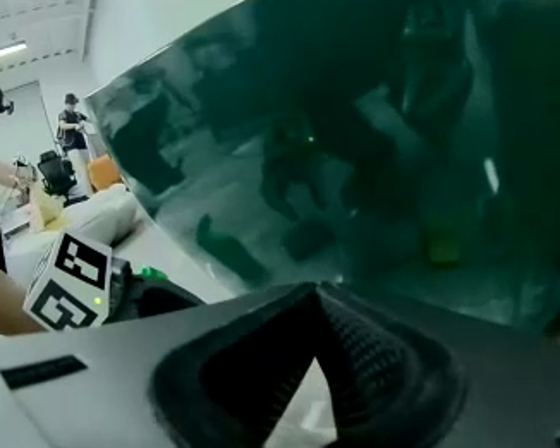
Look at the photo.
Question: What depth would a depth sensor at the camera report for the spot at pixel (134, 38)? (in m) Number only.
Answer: 1.63

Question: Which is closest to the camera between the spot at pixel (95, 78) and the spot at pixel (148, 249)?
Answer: spot at pixel (148, 249)

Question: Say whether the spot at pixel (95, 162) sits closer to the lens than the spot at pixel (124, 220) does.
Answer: no

